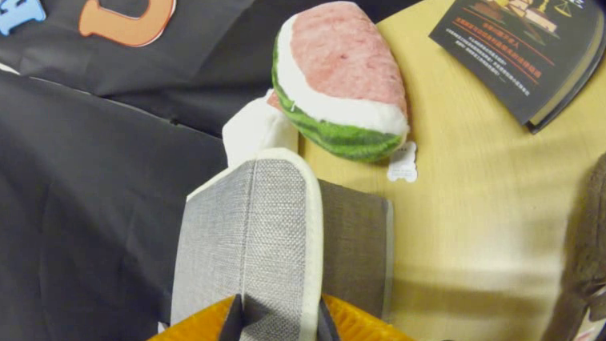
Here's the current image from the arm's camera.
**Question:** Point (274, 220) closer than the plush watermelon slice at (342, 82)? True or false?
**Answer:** true

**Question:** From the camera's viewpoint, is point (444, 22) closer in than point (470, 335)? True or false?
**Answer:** false

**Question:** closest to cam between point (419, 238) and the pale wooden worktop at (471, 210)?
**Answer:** pale wooden worktop at (471, 210)

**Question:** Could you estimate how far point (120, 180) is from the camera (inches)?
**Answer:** 29.9

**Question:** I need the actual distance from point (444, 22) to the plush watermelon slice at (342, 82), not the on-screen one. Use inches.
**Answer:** 6.8

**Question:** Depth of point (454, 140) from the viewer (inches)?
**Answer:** 9.6

